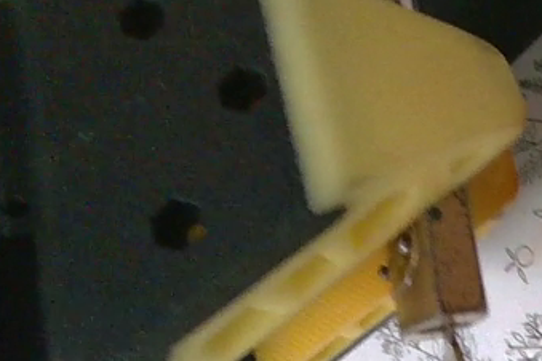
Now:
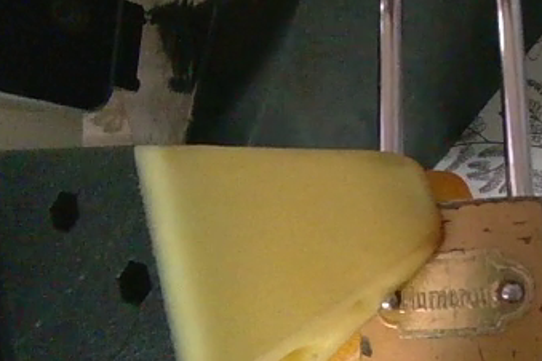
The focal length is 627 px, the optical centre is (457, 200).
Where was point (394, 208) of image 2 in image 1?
moved
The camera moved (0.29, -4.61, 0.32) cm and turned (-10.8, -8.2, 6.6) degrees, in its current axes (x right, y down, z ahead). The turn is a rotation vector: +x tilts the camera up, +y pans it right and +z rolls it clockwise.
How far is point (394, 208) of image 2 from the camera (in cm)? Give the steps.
Match in image 1: it moved, so can't triangulate
Depth by eye ≈ 8.4 cm
